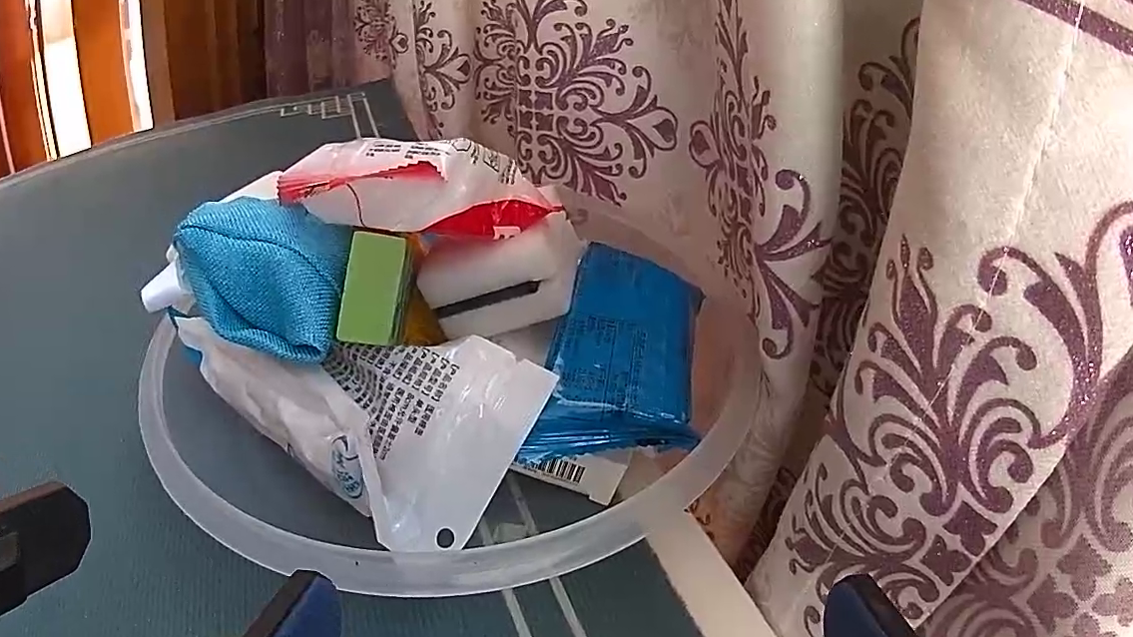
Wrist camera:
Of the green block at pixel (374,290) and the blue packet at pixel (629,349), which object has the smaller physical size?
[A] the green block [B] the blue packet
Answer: A
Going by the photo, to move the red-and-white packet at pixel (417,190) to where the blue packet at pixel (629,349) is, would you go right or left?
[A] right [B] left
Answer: A
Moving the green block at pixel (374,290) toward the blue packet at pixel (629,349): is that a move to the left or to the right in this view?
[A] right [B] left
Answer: A
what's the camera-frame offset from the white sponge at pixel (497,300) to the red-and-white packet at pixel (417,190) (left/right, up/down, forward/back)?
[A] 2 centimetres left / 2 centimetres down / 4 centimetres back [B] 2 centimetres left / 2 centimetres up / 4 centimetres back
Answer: B
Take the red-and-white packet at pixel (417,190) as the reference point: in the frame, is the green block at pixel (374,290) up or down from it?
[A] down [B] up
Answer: A
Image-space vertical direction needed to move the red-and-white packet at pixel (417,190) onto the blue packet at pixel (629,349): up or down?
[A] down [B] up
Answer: A
